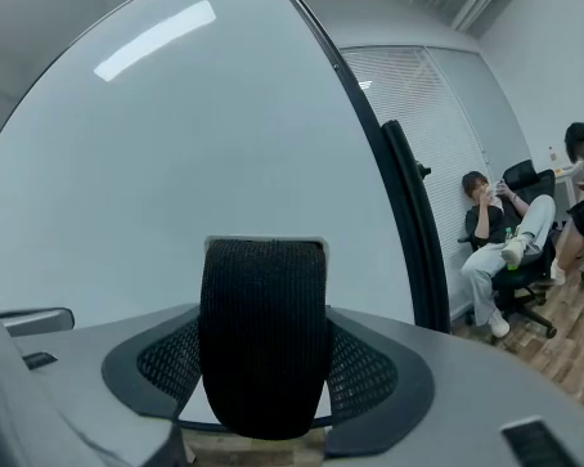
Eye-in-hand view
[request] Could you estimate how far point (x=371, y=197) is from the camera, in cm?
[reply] 18.8
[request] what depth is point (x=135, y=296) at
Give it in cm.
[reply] 18.8
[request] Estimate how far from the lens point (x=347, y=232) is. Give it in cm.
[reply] 18.9
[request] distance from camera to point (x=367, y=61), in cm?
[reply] 126.4
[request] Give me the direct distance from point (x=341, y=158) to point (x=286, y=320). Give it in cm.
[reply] 16.0
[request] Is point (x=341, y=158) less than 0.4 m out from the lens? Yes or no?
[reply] yes
